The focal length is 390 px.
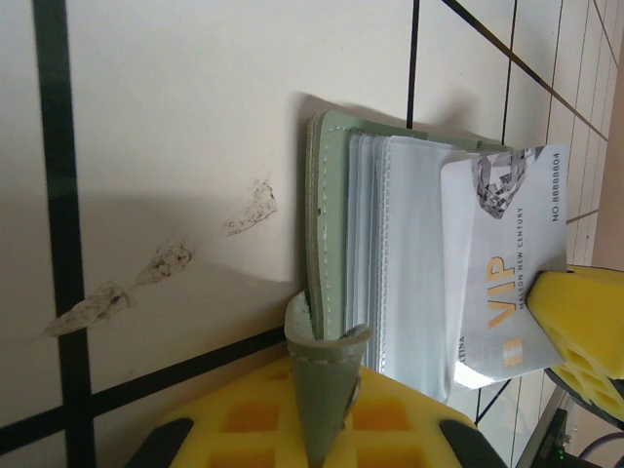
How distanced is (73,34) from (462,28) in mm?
141

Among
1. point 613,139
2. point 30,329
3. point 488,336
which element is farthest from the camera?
point 613,139

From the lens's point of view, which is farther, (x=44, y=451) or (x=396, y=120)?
(x=396, y=120)

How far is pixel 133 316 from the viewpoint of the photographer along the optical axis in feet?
0.211

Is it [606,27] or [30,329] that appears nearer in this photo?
[30,329]

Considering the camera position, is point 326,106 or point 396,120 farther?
point 396,120

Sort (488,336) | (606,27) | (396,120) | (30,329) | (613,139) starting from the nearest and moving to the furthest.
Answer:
(30,329) < (396,120) < (488,336) < (606,27) < (613,139)

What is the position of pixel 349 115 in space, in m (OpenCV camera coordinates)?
(0.009, -0.029, 0.092)

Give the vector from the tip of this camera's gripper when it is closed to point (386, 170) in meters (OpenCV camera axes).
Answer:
(0.018, -0.051, 0.003)

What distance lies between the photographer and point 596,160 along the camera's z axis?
1.583 ft

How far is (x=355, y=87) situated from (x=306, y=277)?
52 mm

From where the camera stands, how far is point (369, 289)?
0.100 m

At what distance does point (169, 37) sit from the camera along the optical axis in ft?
0.207

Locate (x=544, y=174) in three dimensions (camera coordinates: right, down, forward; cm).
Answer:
(8.5, -2.3, 13.9)

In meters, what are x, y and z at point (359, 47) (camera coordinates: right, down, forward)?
(0.013, -0.050, 0.101)

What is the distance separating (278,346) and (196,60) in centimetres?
6.3

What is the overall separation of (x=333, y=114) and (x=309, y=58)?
0.046 feet

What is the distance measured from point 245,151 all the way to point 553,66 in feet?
0.901

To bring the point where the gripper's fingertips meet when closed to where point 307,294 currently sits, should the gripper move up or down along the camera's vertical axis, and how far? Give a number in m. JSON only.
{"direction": "up", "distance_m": 0.020}

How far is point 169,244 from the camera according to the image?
0.068 meters

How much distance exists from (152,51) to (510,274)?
0.135 metres

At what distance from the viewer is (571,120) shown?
331 mm

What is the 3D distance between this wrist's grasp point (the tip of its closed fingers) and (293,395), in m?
0.024

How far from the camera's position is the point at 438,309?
0.126 meters

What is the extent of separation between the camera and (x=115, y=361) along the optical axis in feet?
0.206

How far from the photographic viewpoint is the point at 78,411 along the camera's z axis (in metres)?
0.059

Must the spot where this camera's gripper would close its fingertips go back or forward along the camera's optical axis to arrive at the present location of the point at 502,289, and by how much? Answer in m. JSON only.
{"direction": "forward", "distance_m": 0.048}
